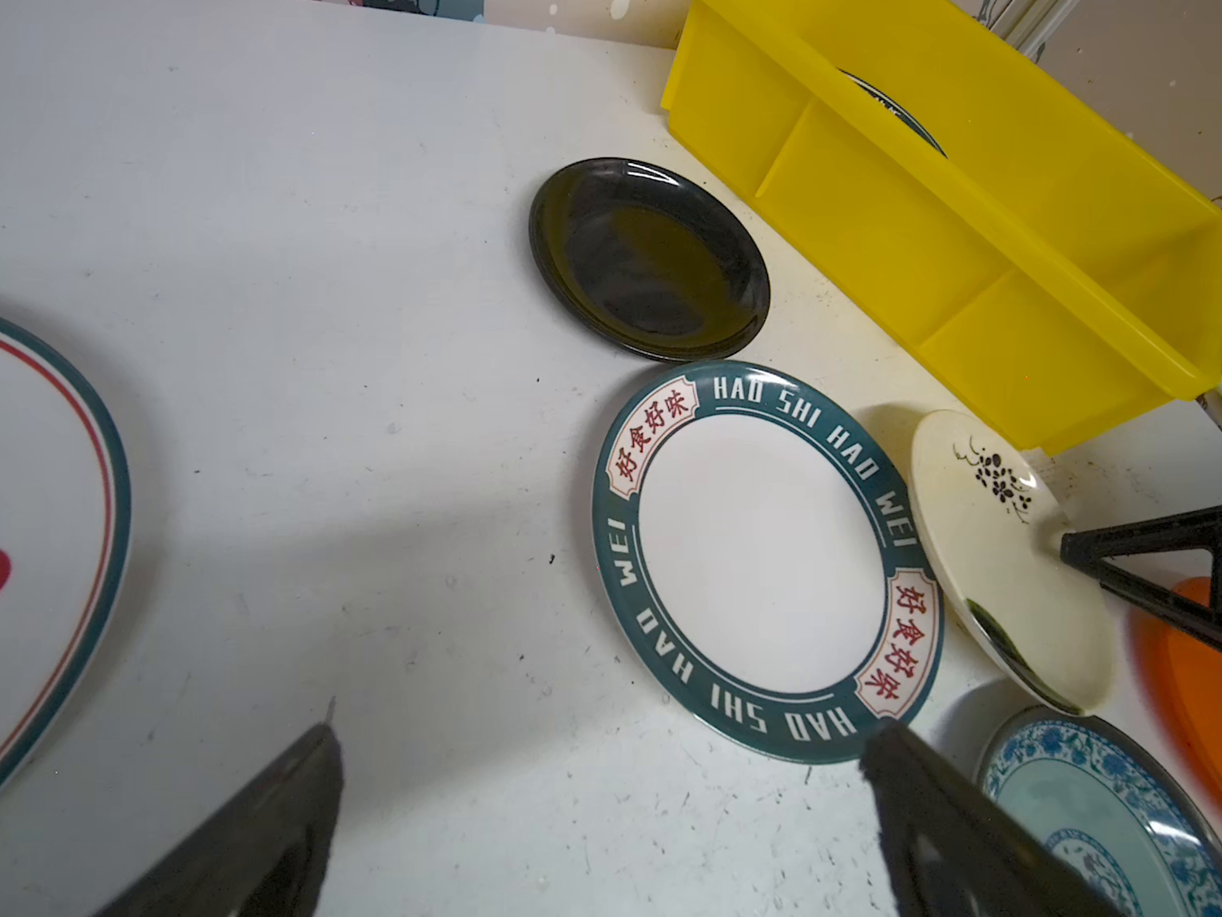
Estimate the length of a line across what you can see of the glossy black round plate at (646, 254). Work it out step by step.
True size ≈ 14.7 cm
Edges: (536, 196), (762, 322)
Size in pixels = √((762 − 536)² + (322 − 196)²) = 259 px
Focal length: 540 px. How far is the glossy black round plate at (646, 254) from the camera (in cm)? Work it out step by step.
Depth = focal length × true size / size in pixels = 540 × 14.7 / 259 = 30.6 cm
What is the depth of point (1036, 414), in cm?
33.6
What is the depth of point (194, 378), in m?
0.224
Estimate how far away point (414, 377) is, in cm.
25.4
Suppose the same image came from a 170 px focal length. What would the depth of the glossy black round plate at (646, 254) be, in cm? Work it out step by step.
Depth = focal length × true size / size in pixels = 170 × 14.7 / 259 = 9.6 cm
